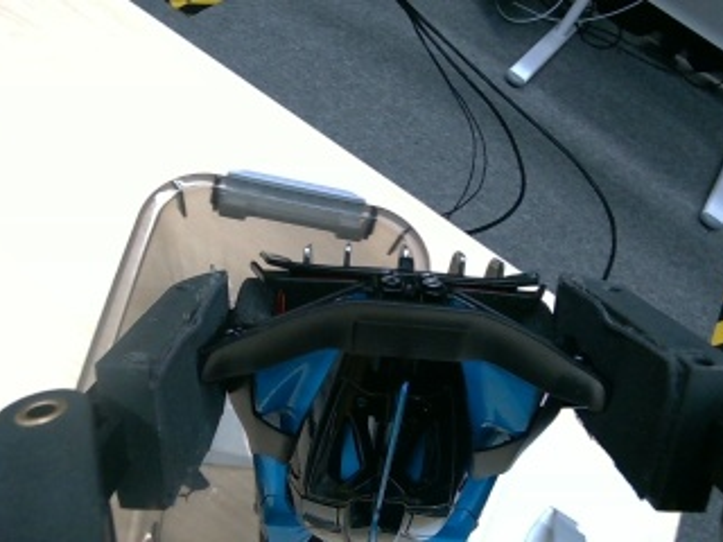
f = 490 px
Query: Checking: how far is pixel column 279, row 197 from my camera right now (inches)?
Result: 11.1in
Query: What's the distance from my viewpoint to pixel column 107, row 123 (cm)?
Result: 42.6cm
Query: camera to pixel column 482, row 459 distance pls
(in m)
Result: 0.090m
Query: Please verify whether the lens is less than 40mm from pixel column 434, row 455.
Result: no
